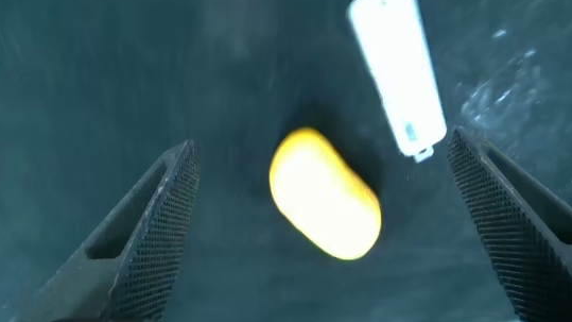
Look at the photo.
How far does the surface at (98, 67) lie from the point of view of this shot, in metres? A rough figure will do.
approx. 0.20 m

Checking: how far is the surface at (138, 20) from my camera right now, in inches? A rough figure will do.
approx. 8 in

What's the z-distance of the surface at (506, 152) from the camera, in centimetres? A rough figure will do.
approx. 30 cm

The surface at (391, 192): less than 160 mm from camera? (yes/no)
no

